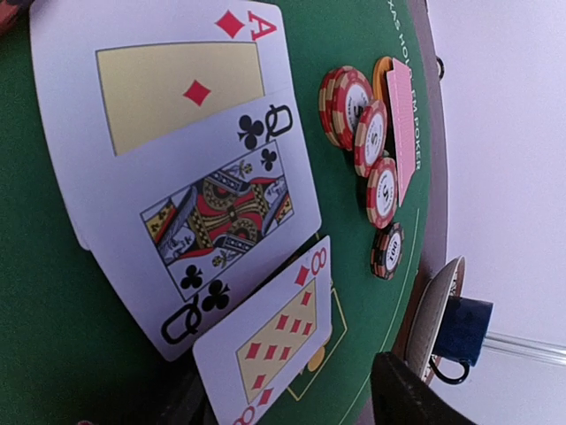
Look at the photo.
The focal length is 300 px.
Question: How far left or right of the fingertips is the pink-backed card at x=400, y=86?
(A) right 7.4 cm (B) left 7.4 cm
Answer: A

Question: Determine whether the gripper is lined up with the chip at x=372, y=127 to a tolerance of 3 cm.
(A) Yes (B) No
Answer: B

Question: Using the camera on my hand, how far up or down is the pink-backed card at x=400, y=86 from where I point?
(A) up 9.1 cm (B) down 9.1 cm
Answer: A

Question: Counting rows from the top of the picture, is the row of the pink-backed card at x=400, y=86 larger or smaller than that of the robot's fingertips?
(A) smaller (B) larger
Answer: A

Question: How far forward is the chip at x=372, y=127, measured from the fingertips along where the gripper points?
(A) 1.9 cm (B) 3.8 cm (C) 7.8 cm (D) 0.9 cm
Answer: C

